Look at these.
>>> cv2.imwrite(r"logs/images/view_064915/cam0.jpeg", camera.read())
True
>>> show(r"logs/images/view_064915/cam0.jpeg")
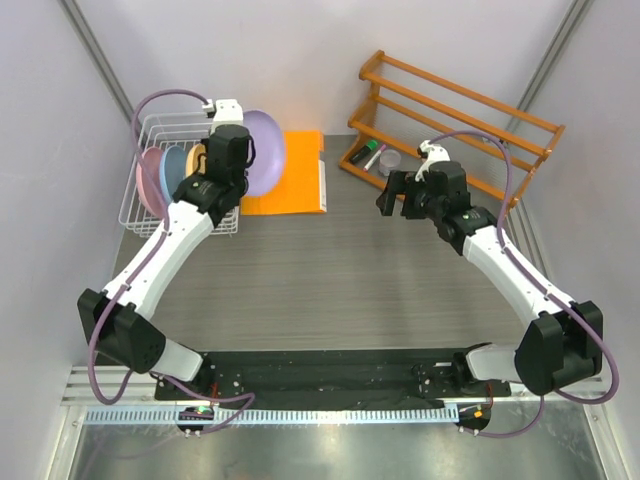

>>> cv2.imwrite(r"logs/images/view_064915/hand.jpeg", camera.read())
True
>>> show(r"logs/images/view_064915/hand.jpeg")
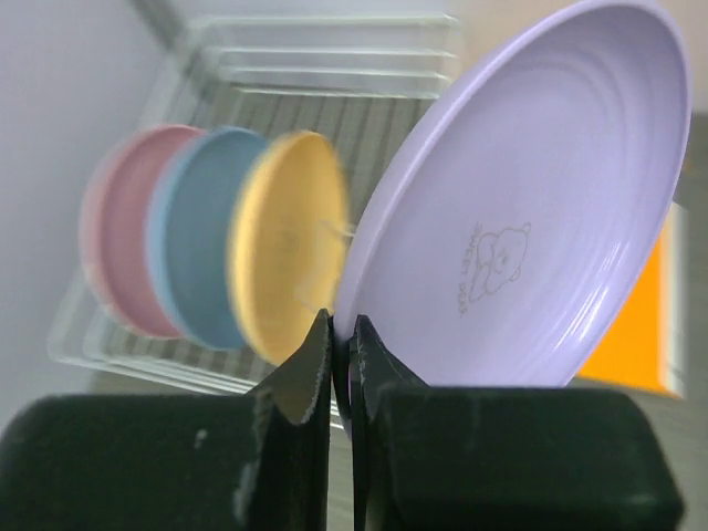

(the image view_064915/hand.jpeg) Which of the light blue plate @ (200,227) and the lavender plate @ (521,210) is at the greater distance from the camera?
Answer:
the light blue plate
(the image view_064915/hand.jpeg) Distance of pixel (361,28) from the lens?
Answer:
0.477 m
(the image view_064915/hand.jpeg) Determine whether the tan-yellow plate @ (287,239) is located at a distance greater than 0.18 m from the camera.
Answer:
yes
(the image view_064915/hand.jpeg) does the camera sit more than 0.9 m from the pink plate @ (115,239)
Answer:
no
